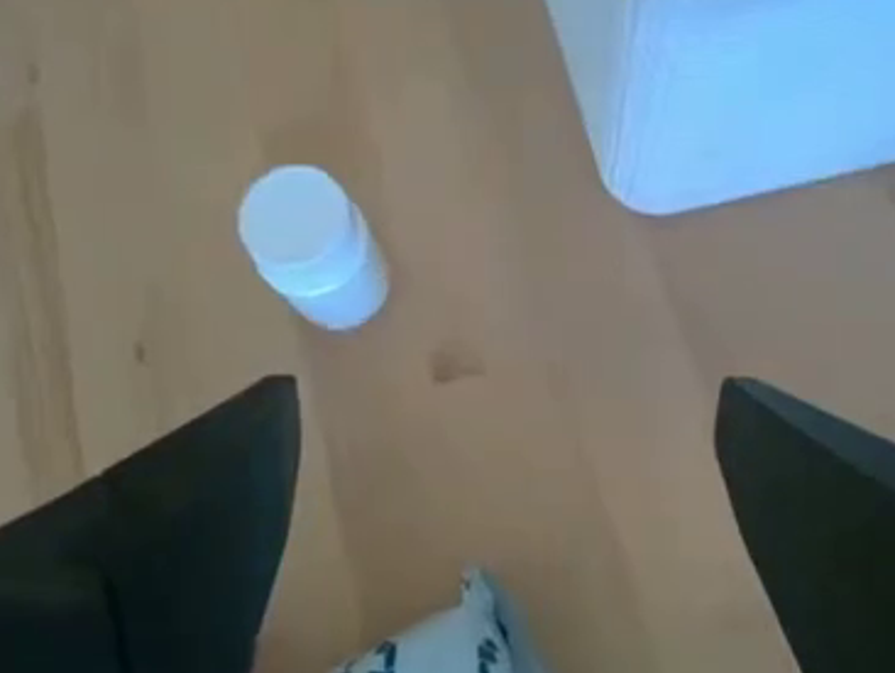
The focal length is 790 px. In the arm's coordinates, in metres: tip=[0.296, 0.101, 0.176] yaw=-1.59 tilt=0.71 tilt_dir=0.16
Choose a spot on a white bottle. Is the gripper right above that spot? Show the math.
White bottle: at (314, 243)
Going straight down, the gripper lands at: (552, 516)
Offset right in the image: about -0.067 m
Offset up in the image: about 0.076 m
Image right, in the arm's axes = (cos(yaw), sin(yaw)) = (cos(-1.59), sin(-1.59)) = (-0.019, -1.000)
Image up, in the arm's axes = (-sin(yaw), cos(yaw)) = (1.000, -0.019)
Move = offset right * image right + offset up * image up = -0.067 * (-0.019, -1.000) + 0.076 * (1.000, -0.019) = (0.077, 0.066) m
New position = tip + move = (0.296, 0.101) + (0.077, 0.066) = (0.373, 0.167) m
Length of the move = sqrt(0.077^2 + 0.066^2) = 0.101 m
Lined up (within 0.02 m)? 0.101 >= 0.02, so no
